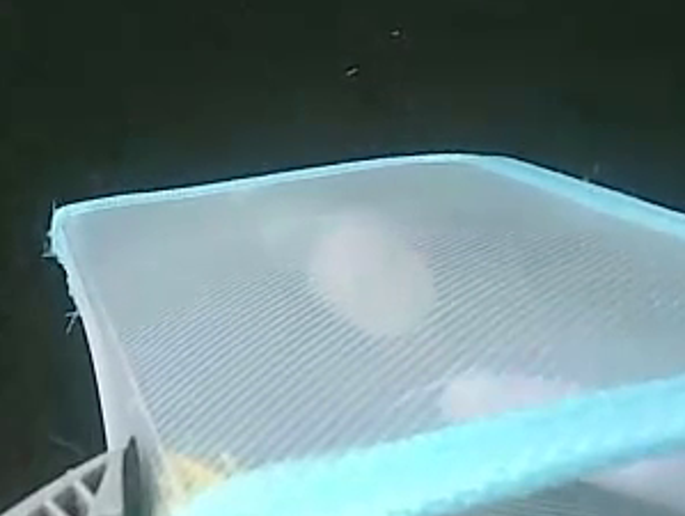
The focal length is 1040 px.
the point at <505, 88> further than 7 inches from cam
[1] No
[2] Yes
[2] Yes
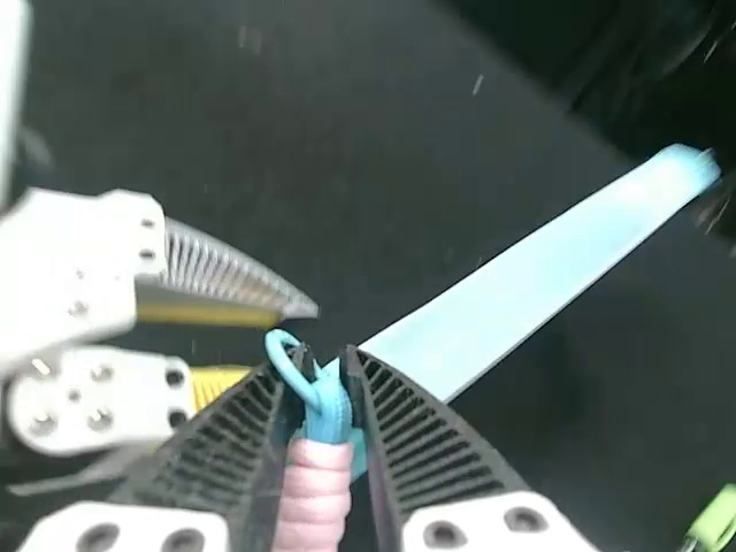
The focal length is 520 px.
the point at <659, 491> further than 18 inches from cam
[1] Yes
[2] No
[2] No
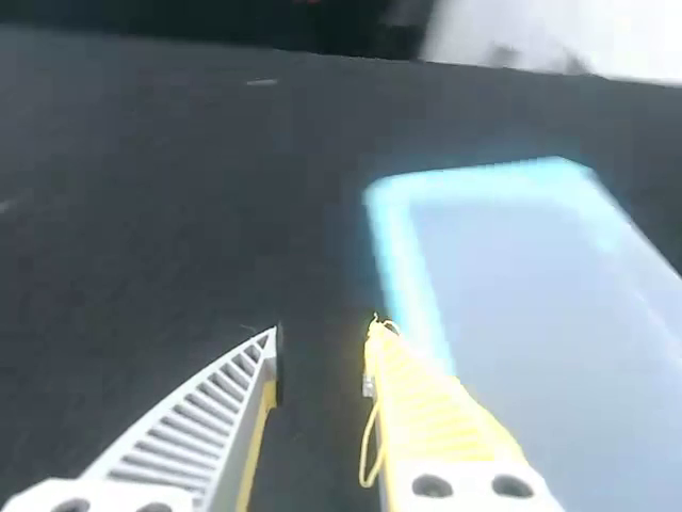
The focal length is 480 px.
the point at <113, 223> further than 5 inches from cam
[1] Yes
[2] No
[1] Yes
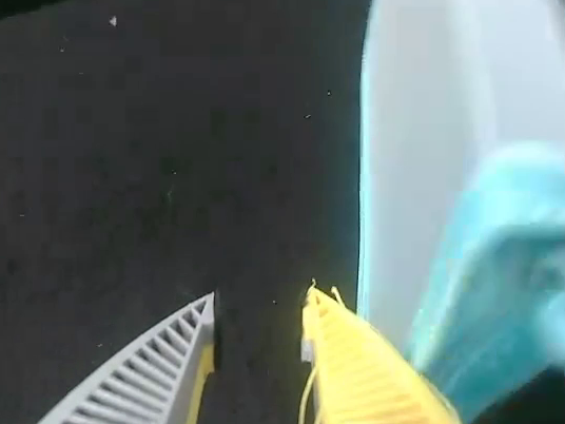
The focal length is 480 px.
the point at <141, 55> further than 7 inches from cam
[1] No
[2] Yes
[2] Yes
